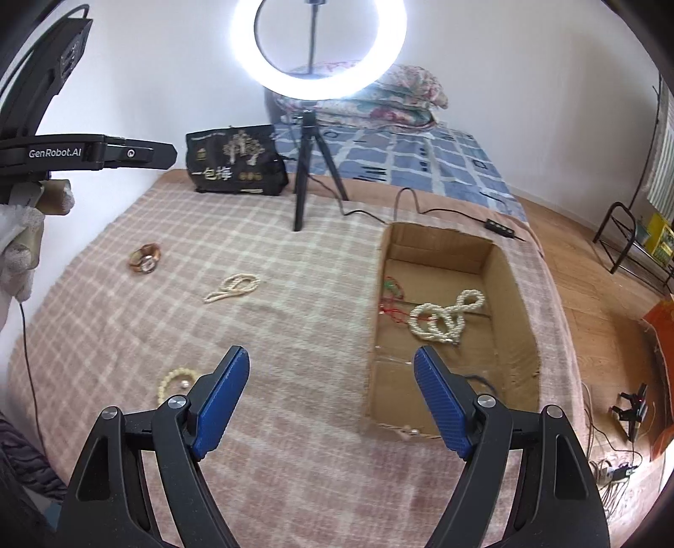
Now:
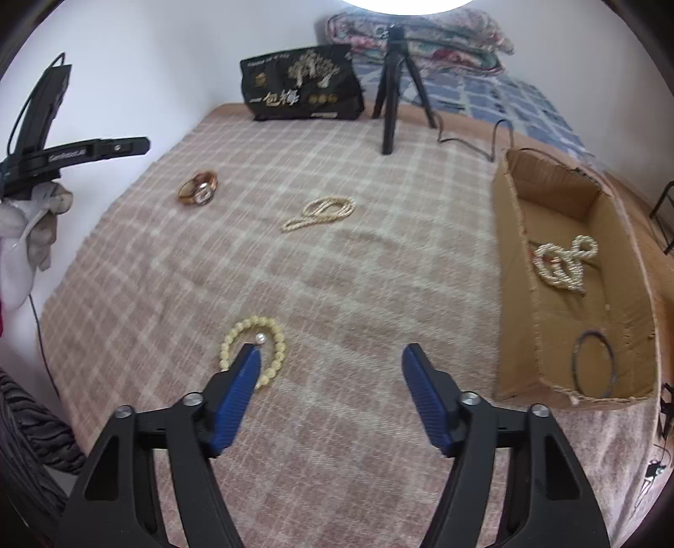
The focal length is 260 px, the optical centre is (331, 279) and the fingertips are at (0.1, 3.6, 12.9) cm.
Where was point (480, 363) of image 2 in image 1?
[346, 406]
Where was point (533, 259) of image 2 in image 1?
[407, 318]
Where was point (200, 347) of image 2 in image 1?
[144, 389]
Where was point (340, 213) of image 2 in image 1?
[247, 289]
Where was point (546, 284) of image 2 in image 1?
[420, 339]
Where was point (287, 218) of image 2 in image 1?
[209, 292]
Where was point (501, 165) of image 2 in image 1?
[386, 237]
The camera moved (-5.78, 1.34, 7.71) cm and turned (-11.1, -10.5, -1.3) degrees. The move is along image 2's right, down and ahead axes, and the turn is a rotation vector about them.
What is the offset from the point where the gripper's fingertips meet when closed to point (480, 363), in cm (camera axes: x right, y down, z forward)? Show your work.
In image 1: (346, 406)
Lens distortion: too large to triangulate
Estimated depth ≈ 16.7 cm
Right of the camera ≈ 11.4 cm
Down from the camera ≈ 6.4 cm
Offset = (right, down, depth) − fingertips = (11.4, 6.4, 16.7) − (0.1, 3.6, 12.9) = (11.3, 2.8, 3.8) cm
Is that point where the fingertips would close? no
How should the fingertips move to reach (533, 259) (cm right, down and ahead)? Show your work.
In image 1: (407, 318)
Lens distortion: too large to triangulate
Estimated depth ≈ 20.0 cm
Right of the camera ≈ 20.1 cm
Down from the camera ≈ -2.1 cm
Offset = (right, down, depth) − fingertips = (20.1, -2.1, 20.0) − (0.1, 3.6, 12.9) = (20.0, -5.7, 7.1) cm
Is that point where the fingertips would close? no
